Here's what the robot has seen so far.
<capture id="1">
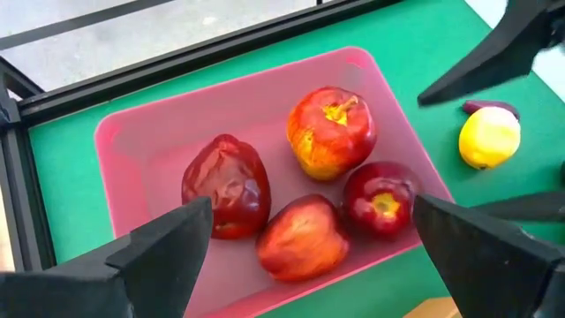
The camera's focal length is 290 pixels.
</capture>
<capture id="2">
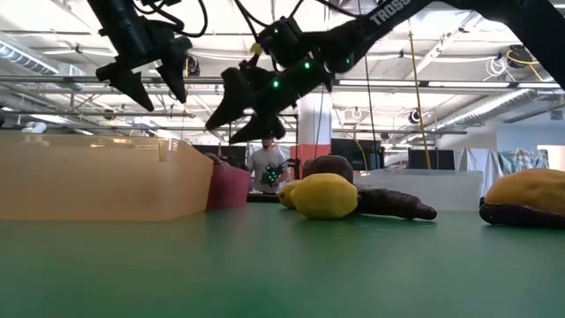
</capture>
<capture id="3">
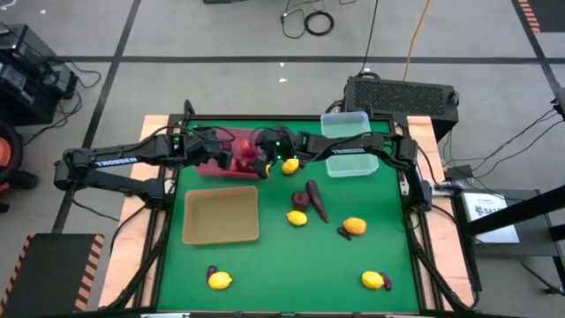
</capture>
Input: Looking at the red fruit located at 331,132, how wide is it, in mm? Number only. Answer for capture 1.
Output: 72
